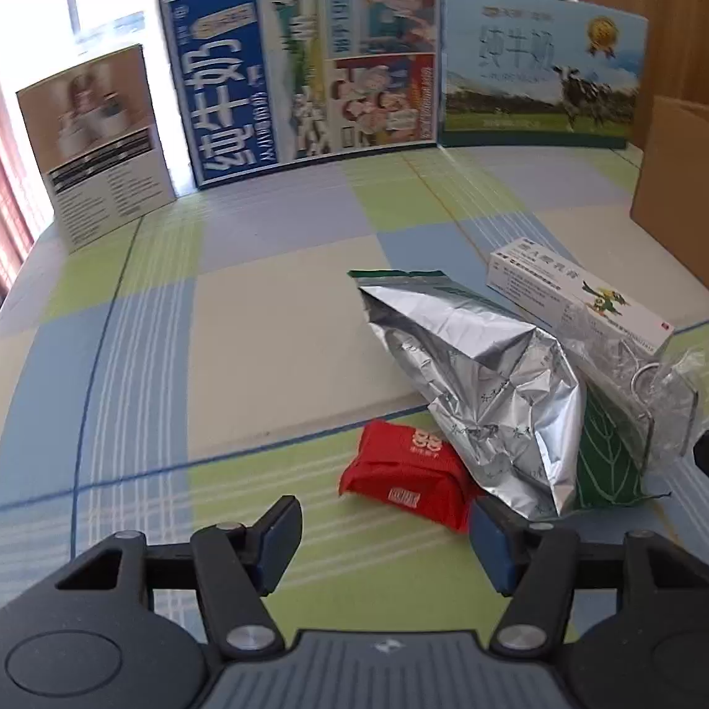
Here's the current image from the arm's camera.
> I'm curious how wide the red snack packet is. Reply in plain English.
For the red snack packet, the width is 36 mm.
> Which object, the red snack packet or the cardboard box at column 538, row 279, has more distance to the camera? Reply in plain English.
Looking at the red snack packet and the cardboard box at column 538, row 279, the one further back is the cardboard box.
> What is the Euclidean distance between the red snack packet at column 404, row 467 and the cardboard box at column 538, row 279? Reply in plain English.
The vector from the red snack packet at column 404, row 467 to the cardboard box at column 538, row 279 has a length of 153 mm.
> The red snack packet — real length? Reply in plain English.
The true length of the red snack packet, not its pixel size, is 56 mm.
